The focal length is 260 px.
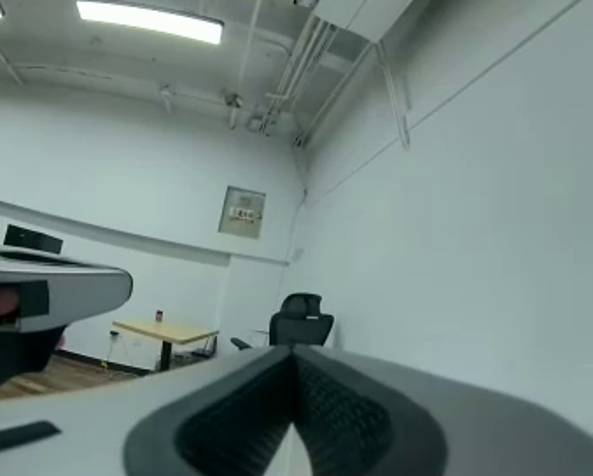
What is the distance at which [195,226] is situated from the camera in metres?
2.637

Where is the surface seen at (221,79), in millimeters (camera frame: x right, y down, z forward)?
(-814, -1699, 2507)

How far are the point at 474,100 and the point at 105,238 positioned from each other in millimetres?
3176

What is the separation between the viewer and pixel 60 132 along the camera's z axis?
2.246 m

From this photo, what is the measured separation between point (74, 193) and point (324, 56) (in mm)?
2821

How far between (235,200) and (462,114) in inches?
90.27

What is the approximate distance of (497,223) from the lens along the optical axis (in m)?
0.844

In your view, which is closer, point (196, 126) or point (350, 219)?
point (350, 219)

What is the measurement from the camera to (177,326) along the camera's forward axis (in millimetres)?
1974

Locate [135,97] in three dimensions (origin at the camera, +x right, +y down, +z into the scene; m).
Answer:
(-1.888, -1.622, 2.557)

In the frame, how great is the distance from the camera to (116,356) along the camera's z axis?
2267mm

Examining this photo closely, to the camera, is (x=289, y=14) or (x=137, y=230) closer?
(x=289, y=14)

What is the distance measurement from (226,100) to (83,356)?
115.45 inches

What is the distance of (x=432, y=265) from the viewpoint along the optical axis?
1133mm

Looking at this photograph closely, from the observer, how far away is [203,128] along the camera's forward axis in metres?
2.798

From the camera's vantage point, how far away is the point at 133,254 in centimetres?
246.6

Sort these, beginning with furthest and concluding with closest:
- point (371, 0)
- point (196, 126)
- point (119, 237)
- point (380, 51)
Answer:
point (196, 126) > point (119, 237) > point (380, 51) > point (371, 0)

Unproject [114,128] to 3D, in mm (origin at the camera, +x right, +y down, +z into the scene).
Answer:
(-2037, -1195, 2460)

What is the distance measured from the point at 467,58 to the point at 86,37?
3380 mm

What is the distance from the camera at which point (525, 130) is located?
73.7 cm

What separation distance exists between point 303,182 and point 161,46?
7.047ft

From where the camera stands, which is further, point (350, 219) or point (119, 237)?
point (119, 237)

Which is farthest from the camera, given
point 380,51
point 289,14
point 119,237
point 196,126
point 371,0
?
point 196,126
